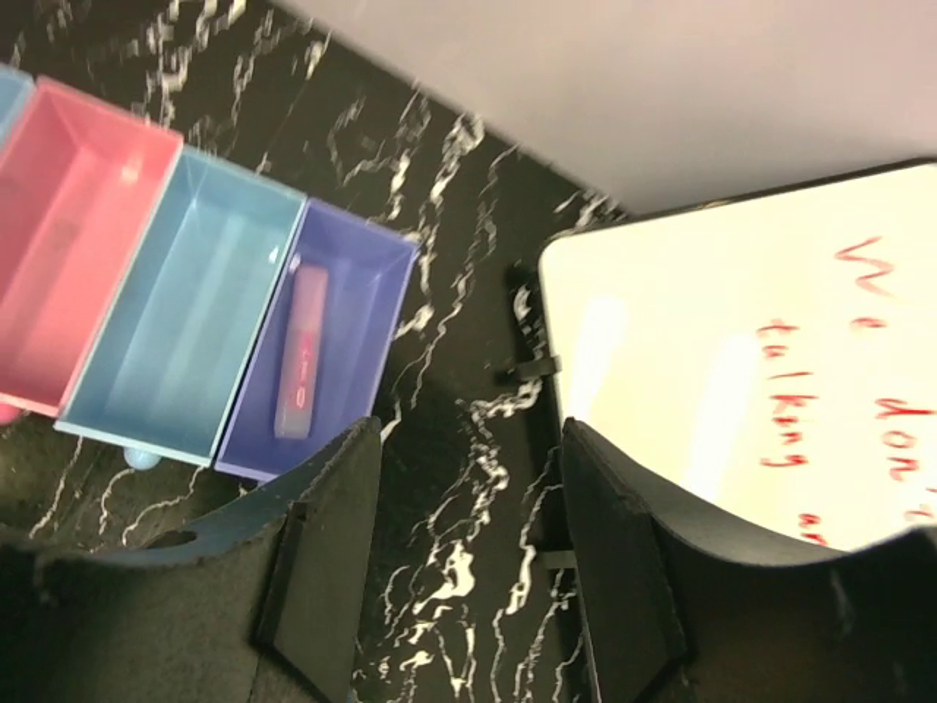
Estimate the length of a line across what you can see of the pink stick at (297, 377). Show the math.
True span ≈ 11.6 cm
Endpoints: (290, 439), (312, 264)
Span in the image = sqrt((312 - 290)^2 + (439 - 264)^2) = 176 px
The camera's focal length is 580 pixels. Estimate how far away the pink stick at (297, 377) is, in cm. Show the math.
Distance = focal length * true span / span in the image = 580 * 11.6 / 176 = 38.2 cm
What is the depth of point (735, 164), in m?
0.45
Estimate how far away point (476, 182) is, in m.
0.48
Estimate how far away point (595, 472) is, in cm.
10.6
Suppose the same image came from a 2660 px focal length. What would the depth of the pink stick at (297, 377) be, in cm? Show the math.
Distance = focal length * true span / span in the image = 2660 * 11.6 / 176 = 175.3 cm
